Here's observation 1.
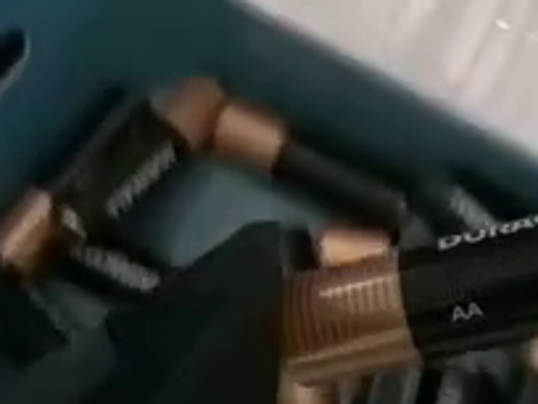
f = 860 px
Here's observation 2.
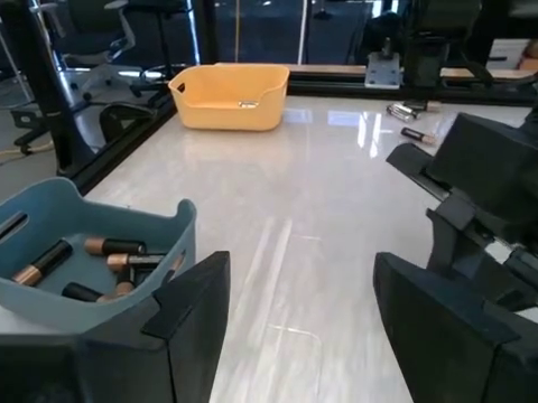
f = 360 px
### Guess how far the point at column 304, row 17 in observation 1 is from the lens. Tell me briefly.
23.5 centimetres.

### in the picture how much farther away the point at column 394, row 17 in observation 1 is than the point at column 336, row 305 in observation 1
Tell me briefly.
12.8 centimetres farther.

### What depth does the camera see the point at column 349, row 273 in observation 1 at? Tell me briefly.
Approximately 10.5 centimetres.

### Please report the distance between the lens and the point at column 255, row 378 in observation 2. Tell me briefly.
21.3 centimetres or so.

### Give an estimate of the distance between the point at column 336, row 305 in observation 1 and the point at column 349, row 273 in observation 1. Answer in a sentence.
They're about 0.4 centimetres apart.

